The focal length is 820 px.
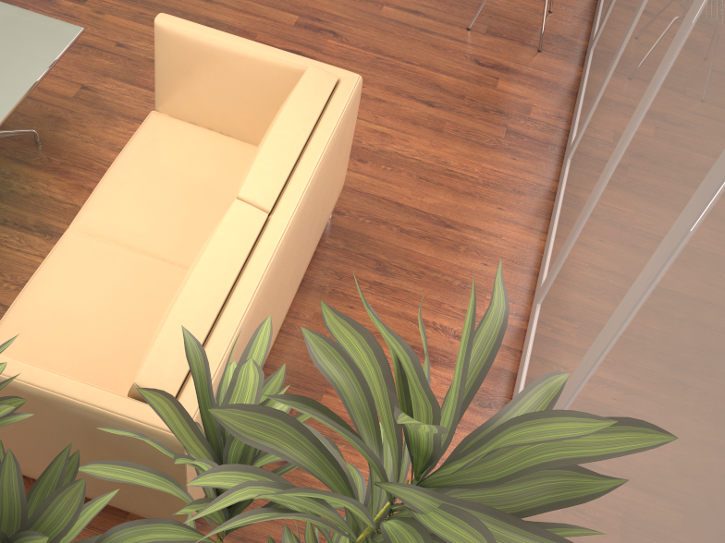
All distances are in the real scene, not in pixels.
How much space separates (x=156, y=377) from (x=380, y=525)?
1.21 metres

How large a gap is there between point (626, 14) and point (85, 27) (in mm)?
2785

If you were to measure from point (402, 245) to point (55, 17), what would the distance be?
2.34 metres

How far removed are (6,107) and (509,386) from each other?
231 centimetres

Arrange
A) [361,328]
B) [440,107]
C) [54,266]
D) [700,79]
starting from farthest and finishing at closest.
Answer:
[440,107], [54,266], [700,79], [361,328]

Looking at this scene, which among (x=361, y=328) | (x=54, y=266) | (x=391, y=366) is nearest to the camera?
(x=361, y=328)

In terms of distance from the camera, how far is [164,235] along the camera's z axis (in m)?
3.14

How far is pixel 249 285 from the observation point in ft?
8.36

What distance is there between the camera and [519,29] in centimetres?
523

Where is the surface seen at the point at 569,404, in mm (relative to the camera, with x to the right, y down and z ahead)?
(608, 393, 2391)

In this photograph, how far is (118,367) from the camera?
272 cm

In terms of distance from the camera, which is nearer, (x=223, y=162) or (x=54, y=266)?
(x=54, y=266)

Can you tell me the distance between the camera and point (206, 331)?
239 cm

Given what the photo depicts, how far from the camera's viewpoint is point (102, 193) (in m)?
3.22

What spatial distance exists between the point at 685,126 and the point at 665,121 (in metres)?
0.26

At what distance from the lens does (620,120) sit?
127 inches

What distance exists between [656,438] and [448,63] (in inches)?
161

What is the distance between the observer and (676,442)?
1.48 metres

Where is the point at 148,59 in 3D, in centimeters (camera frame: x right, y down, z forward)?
(-114, -112, 447)

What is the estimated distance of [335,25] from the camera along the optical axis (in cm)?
495

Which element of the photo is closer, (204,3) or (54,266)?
(54,266)

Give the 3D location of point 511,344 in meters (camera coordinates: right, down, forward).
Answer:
(0.66, 0.32, 3.60)
